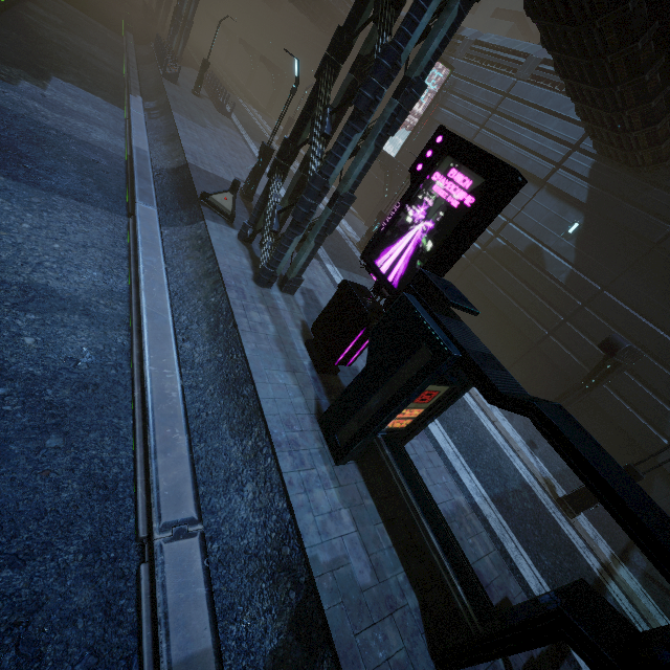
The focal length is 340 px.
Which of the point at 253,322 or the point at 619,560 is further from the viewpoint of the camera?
the point at 619,560

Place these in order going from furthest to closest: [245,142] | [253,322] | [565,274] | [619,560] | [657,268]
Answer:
[245,142], [565,274], [657,268], [619,560], [253,322]

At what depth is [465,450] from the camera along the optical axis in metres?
10.2

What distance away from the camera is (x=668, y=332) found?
13352 mm

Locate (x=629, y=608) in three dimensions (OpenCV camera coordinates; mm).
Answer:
(7924, 7361, 9008)

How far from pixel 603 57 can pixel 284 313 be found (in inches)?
458

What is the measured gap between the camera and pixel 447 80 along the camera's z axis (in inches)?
886

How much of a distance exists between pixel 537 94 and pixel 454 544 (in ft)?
74.1

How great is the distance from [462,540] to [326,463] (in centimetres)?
358

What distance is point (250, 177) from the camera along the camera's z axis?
14.8 m

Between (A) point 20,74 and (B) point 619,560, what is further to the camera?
(A) point 20,74

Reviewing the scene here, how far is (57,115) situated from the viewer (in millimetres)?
13430

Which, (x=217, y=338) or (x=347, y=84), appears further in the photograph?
(x=347, y=84)

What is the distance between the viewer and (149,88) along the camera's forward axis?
75.5 feet

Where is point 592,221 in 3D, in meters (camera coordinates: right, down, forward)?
(12.01, -5.31, 15.66)

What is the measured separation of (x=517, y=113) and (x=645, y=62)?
34.6 feet

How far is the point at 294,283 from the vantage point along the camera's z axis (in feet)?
35.4

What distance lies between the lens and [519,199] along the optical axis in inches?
721

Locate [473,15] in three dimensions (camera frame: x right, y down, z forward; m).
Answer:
(16.42, -37.86, 39.66)

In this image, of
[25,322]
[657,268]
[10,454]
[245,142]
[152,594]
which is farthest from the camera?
[245,142]

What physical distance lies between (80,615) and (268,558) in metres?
2.46

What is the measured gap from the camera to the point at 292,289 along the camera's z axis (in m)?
10.9

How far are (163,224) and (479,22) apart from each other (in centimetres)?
4766
